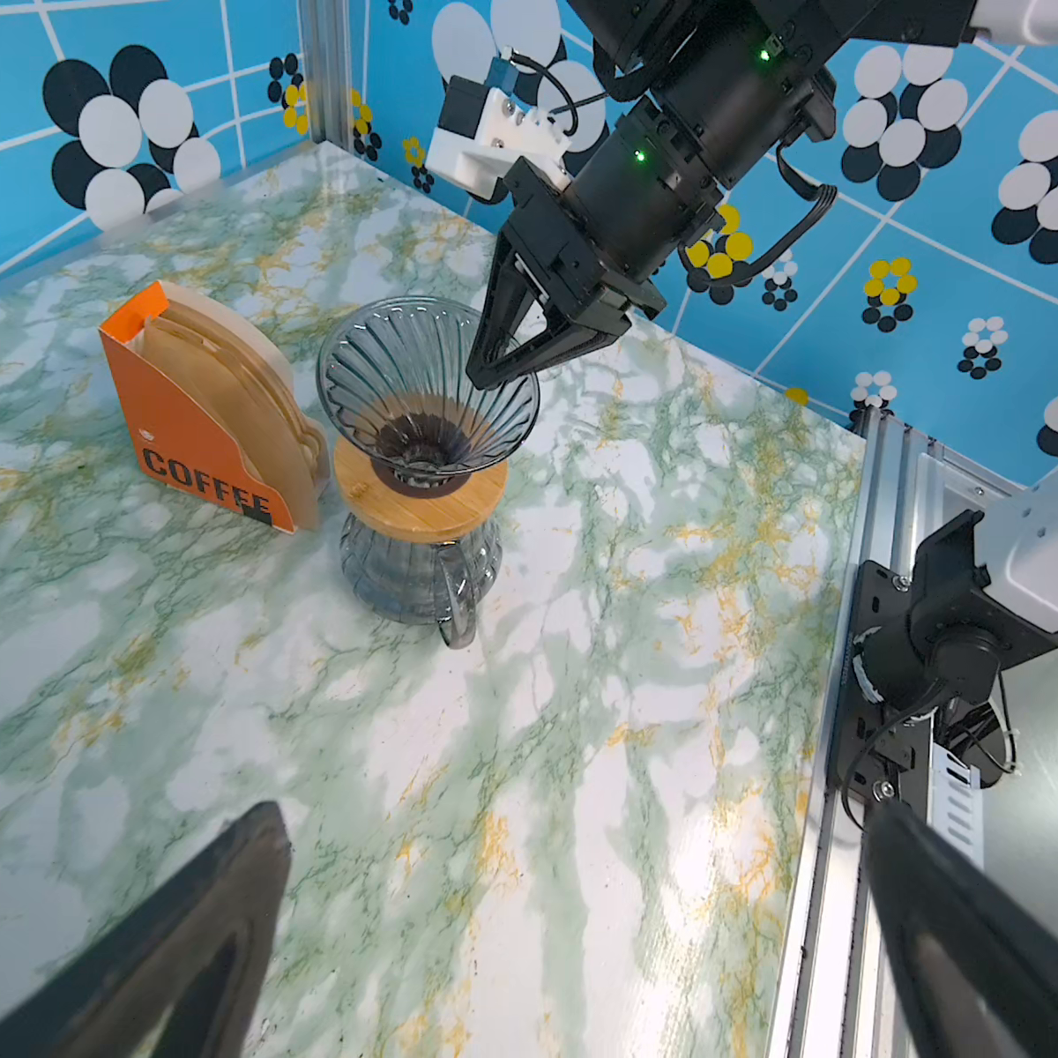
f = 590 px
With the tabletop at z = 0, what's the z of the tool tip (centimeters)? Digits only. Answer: 28.6
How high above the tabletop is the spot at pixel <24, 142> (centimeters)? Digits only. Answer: 6.5
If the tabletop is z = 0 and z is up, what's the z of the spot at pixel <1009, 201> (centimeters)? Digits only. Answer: 21.9
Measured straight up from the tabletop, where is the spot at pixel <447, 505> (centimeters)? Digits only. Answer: 10.8
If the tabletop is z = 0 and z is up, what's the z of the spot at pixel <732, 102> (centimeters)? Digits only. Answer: 30.3
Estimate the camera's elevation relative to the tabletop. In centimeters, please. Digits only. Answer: 38.8
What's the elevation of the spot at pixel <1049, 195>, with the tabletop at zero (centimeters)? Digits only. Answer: 23.6
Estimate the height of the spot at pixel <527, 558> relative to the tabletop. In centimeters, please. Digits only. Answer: 0.0
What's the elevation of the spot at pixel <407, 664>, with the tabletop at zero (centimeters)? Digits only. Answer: 0.0
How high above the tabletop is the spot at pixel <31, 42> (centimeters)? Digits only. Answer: 12.3
